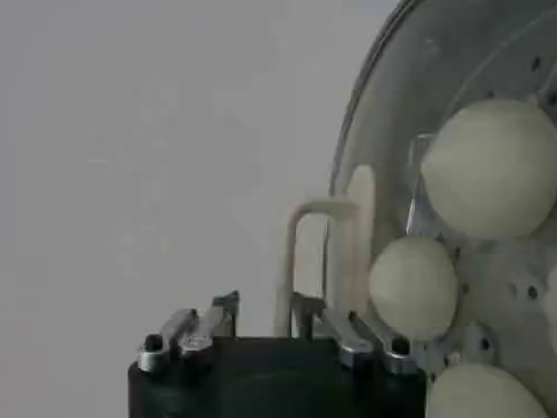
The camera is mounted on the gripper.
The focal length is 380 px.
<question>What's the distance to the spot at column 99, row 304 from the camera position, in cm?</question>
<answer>Depth: 45.5 cm.</answer>
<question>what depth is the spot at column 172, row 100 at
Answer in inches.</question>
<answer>I'd say 17.4 in.</answer>
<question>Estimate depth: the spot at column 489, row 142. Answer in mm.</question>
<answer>The depth is 185 mm.</answer>
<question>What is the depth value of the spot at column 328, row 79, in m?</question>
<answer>Maybe 0.465 m.</answer>
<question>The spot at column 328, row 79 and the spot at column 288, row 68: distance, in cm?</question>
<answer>It's about 5.0 cm.</answer>
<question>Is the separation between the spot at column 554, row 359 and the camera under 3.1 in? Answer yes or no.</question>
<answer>No.</answer>
